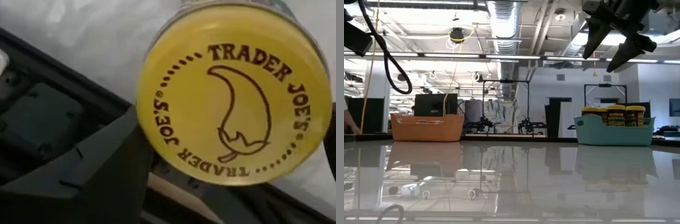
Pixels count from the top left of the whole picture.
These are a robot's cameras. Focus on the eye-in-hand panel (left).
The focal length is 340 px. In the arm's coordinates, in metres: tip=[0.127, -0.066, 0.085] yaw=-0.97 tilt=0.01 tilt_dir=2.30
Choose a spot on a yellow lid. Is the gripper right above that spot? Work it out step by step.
Yellow lid: at (234, 109)
Going straight down, the gripper lands at: (237, 121)
Error right in the picture: about -0.003 m
Error up in the picture: about 0.017 m
Picture right, in the arm's axes = (cos(yaw), sin(yaw)) = (cos(-0.97), sin(-0.97)) = (0.565, -0.825)
Picture up, in the arm's axes = (-sin(yaw), cos(yaw)) = (0.825, 0.565)
Move = error right * picture right + error up * picture up = -0.003 * (0.565, -0.825) + 0.017 * (0.825, 0.565) = (0.012, 0.012) m
Target = tip + move = (0.127, -0.066) + (0.012, 0.012) = (0.139, -0.054) m
Length of the move = sqrt(0.012^2 + 0.012^2) = 0.017 m
Lined up (within 0.02 m)? 0.017 < 0.02, so yes
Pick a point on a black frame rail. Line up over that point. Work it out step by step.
Black frame rail: at (60, 70)
Going straight down, the gripper lands at: (237, 121)
Error right in the picture: about -0.096 m
Error up in the picture: about -0.016 m, ignoring height (the point only appears above the landing spot because of the viewpoint)
Picture right, in the arm's axes = (cos(yaw), sin(yaw)) = (cos(-0.97), sin(-0.97)) = (0.565, -0.825)
Picture up, in the arm's axes = (-sin(yaw), cos(yaw)) = (0.825, 0.565)
Move = error right * picture right + error up * picture up = -0.096 * (0.565, -0.825) + (-0.016) * (0.825, 0.565) = (-0.067, 0.070) m
Target = tip + move = (0.127, -0.066) + (-0.067, 0.070) = (0.060, 0.004) m
Length of the move = sqrt((-0.067)^2 + 0.070^2) = 0.097 m
Lined up before the move (within 0.02 m)? 0.097 >= 0.02, so no
